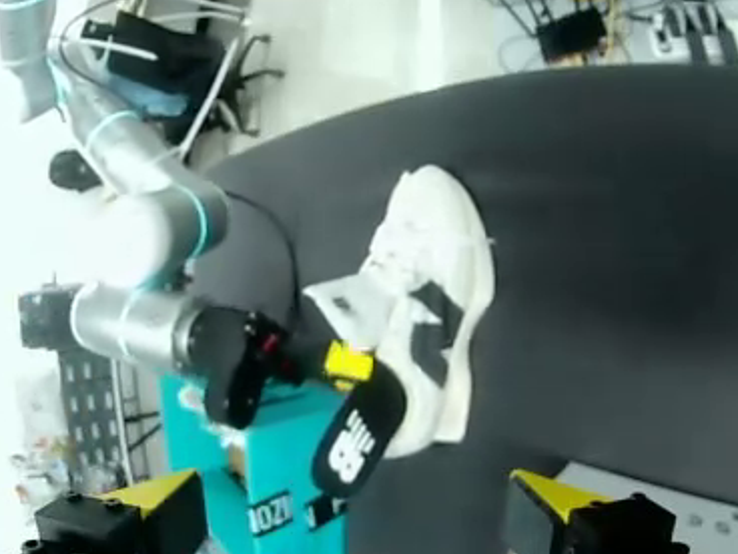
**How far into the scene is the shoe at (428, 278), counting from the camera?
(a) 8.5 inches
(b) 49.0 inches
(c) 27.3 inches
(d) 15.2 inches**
d

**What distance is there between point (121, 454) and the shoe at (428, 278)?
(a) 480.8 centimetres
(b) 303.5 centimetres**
b

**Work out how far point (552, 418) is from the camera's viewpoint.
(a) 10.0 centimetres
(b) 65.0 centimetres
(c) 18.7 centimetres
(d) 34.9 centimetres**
d

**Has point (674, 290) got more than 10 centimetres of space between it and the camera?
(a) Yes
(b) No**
a

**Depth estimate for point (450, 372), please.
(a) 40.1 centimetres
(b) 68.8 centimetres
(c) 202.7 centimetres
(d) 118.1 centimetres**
a

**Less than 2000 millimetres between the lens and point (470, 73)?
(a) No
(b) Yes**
b

